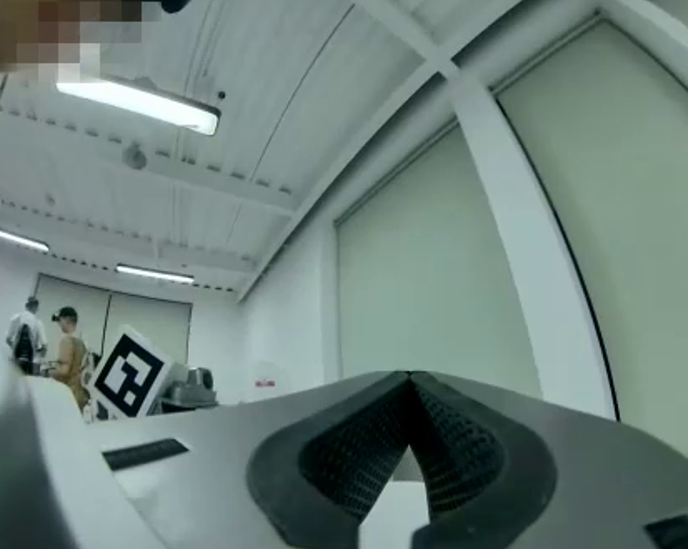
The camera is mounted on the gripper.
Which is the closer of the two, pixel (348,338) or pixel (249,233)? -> Pixel (348,338).
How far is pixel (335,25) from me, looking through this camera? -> Approximately 3.6 feet.
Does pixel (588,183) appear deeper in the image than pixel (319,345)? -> No.
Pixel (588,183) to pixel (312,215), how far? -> Approximately 8.0 feet.
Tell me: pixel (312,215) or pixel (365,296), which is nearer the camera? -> Pixel (365,296).
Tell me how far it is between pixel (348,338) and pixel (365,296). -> Approximately 1.2 feet.
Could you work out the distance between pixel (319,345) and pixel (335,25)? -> Approximately 7.3 feet.
